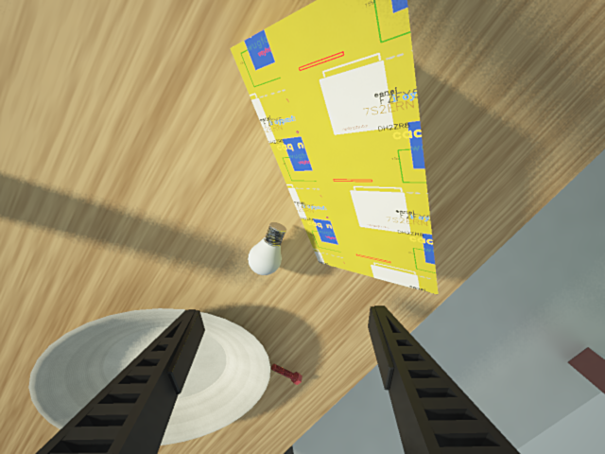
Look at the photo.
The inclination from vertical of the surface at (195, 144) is 90°.
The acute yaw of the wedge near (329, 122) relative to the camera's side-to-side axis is 70°.
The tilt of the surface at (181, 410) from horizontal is 27°.
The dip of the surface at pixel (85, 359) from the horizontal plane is 28°.
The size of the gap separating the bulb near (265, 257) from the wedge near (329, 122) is 0.6 inches.
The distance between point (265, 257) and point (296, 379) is 6.2 inches.
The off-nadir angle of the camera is 31°.
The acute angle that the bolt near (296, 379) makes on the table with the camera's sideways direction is 49°.
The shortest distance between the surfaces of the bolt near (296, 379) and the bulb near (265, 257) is 4.5 inches.
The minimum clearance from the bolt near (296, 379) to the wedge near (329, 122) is 4.5 inches.
